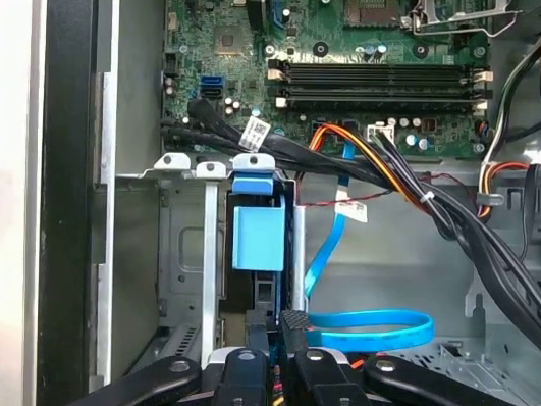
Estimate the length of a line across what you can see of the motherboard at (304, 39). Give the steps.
True size ~ 24.2 cm
Edge pixels: (165, 38), (487, 41)
Apparent size = sqrt((487 - 165)**2 + (41 - 38)**2) = 322 px
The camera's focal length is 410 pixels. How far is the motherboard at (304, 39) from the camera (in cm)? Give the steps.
Distance from the camera = focal length * true size / apparent size = 410 * 24.2 / 322 = 30.8 cm
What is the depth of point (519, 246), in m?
0.24
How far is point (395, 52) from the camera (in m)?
0.30
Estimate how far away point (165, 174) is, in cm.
17.7
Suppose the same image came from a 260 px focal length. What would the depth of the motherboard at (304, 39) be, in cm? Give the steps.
Distance from the camera = focal length * true size / apparent size = 260 * 24.2 / 322 = 19.5 cm
